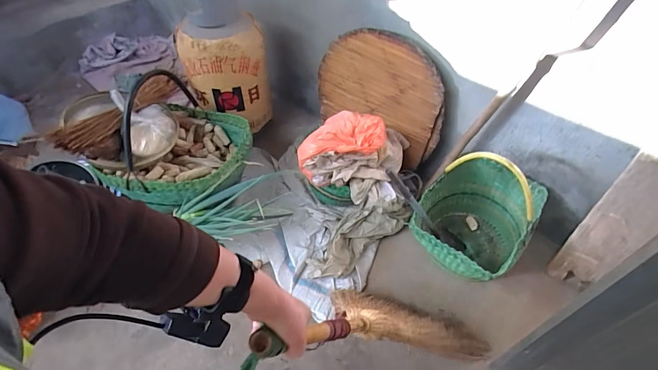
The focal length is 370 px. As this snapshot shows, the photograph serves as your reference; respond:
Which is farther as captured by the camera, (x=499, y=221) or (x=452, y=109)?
(x=499, y=221)

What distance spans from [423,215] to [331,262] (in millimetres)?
338

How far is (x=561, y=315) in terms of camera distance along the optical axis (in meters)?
0.76

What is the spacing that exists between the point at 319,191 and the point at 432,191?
0.44 meters

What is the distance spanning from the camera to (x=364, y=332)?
834mm

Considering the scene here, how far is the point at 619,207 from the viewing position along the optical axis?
109.3cm

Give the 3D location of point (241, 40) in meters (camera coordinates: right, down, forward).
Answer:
(-0.327, -0.537, 1.378)

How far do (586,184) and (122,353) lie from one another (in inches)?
59.53

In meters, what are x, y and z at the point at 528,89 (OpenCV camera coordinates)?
(0.598, -0.286, 1.108)

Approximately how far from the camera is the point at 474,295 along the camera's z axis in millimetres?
1303

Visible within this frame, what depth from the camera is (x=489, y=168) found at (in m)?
1.35

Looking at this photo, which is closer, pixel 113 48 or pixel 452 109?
pixel 452 109

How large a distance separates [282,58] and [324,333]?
1333 millimetres

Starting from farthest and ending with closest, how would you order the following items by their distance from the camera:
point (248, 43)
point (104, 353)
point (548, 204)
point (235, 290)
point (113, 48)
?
point (113, 48) > point (248, 43) > point (548, 204) > point (104, 353) > point (235, 290)

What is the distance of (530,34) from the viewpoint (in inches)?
49.13

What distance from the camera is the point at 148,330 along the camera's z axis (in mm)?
1116

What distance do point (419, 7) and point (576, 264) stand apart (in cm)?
101.9

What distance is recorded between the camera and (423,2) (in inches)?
48.29

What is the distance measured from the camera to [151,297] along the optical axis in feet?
1.09

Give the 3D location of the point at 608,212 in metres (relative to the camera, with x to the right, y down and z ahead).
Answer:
(0.839, 0.083, 1.111)

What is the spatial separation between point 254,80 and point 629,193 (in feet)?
4.38

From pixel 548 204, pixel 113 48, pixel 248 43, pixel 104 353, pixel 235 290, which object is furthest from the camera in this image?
pixel 113 48

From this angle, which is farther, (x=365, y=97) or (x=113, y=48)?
(x=113, y=48)
